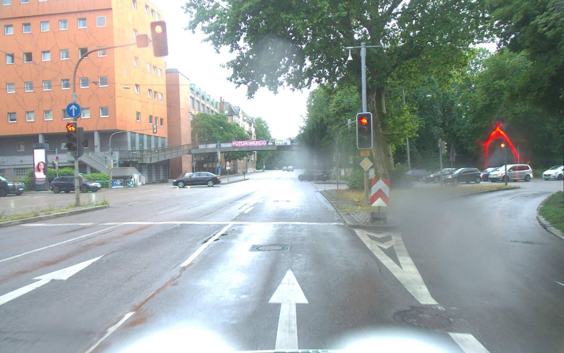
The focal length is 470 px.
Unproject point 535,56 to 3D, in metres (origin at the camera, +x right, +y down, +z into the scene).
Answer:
(8.12, -3.64, 15.45)

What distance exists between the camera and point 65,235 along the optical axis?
11.5m

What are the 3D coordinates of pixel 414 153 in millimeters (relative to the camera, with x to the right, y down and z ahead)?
(17540, -2583, 65225)

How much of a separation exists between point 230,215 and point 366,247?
7437mm

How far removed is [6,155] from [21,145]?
2.73 m

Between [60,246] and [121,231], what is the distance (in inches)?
97.6

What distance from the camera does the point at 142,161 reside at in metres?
64.9

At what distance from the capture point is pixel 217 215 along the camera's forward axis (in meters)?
16.0

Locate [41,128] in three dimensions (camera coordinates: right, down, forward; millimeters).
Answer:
(-34467, -6037, 66593)

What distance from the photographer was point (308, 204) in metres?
20.8

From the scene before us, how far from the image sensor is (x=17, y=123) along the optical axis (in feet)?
220

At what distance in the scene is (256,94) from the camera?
2704cm

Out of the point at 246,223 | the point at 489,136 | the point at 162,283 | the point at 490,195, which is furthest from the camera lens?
the point at 489,136

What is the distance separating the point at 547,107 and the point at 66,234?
14.8 meters

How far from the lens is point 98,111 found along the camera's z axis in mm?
65215

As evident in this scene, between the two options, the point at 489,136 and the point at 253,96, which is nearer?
the point at 253,96

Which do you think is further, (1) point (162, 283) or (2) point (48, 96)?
(2) point (48, 96)

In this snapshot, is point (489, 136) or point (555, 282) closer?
point (555, 282)

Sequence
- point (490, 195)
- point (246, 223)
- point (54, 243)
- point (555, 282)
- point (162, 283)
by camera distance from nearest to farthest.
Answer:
point (162, 283) → point (555, 282) → point (54, 243) → point (246, 223) → point (490, 195)

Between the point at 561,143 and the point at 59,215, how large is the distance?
1652cm

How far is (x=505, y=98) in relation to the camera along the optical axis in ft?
47.1

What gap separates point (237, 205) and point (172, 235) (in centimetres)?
1006

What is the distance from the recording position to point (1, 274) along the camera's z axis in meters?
7.18
